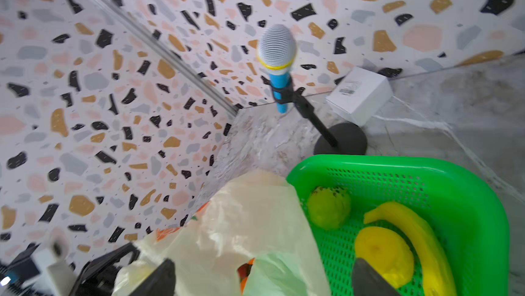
(1) If the banana is struck on the side facing toward the bumpy green fruit at <329, 207>, which way does it get knocked from the camera's view, left or right?
Solution: Right
(2) In a left-right flipped copy of this picture, which side would the bumpy green fruit at <329, 207> be on relative to the banana, left or right?
Solution: Right
(3) Suppose the image is mirrored across its horizontal midline. Is the lemon then right or left of centre?
Solution: Right
